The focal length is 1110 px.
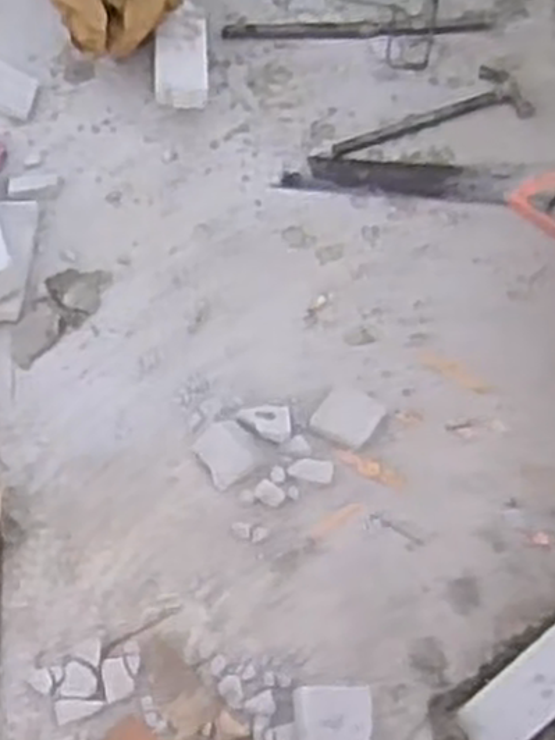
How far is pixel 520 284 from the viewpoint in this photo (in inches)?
60.37

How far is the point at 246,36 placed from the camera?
5.732 feet

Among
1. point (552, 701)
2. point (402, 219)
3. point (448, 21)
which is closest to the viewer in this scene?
point (552, 701)

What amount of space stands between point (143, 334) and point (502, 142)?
58.5 cm

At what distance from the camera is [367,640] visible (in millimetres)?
1332

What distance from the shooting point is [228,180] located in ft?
5.32

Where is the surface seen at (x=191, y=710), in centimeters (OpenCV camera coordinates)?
(-10.1, 40.1, 127.8)

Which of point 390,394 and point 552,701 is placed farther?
point 390,394

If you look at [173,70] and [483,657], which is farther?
[173,70]

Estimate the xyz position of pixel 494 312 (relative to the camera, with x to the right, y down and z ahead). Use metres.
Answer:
(0.291, -0.076, 1.518)

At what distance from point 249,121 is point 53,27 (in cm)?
34.1

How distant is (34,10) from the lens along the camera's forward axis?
1.73 meters

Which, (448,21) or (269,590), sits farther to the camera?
(448,21)

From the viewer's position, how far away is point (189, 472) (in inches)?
55.91

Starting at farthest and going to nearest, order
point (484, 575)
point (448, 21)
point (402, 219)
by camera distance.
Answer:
1. point (448, 21)
2. point (402, 219)
3. point (484, 575)

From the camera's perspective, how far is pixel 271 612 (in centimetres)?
133.3

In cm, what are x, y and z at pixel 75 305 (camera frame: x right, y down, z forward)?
(-28.1, -8.9, 153.6)

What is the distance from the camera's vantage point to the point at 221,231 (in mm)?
1584

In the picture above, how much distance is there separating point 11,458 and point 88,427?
108mm

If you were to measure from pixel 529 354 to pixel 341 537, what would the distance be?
1.174ft

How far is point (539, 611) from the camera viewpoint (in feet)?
4.41

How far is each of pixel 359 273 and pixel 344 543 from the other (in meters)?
0.39

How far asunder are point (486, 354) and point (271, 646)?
485 millimetres
